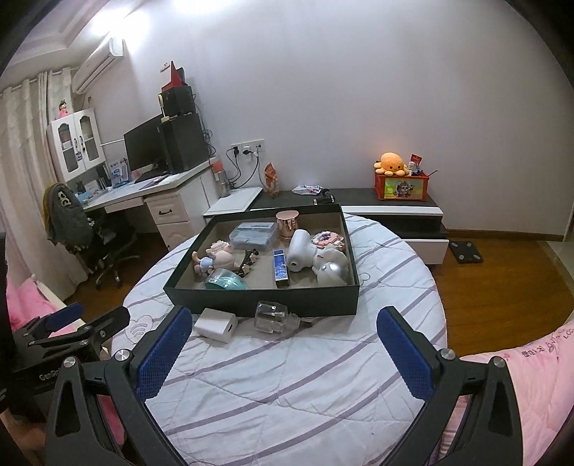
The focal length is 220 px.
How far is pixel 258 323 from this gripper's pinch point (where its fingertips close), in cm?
14.9

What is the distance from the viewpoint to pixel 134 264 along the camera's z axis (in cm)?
179.8

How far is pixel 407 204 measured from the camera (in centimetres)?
114.1

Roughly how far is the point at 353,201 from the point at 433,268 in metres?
0.700

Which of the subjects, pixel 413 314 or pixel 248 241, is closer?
pixel 413 314

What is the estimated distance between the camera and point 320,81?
3.519ft

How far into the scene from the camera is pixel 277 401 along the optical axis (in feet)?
0.632

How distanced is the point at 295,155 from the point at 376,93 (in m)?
0.697

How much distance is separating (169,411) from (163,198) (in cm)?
123.0

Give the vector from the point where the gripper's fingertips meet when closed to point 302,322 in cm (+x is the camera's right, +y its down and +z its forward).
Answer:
(2.5, 6.4, 15.0)

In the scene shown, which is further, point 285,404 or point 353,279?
point 353,279

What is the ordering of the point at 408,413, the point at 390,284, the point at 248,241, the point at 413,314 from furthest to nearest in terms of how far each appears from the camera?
the point at 248,241
the point at 390,284
the point at 413,314
the point at 408,413

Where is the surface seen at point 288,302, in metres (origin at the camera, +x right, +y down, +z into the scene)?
(0.007, 0.070, 0.271)

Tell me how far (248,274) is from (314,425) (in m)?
0.265

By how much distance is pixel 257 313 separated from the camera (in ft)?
0.844

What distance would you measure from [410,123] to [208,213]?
57.05 inches

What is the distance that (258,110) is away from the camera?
1262 millimetres

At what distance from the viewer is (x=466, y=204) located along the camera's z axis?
4.073 feet

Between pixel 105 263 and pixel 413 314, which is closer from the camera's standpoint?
pixel 413 314

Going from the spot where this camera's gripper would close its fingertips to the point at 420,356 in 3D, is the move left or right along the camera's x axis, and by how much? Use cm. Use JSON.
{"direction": "right", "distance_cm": 5.1}

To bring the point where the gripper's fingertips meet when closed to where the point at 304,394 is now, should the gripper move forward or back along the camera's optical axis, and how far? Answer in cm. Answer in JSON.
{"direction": "forward", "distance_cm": 6.6}

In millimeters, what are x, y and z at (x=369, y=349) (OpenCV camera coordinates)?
(102, 122, 226)

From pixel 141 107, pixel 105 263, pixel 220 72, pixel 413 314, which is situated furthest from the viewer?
pixel 105 263

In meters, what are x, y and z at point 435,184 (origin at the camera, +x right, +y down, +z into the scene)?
(1.080, -0.435, 1.254)

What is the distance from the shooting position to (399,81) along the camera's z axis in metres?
0.941

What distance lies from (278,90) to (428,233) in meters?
1.261

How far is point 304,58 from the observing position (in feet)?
3.273
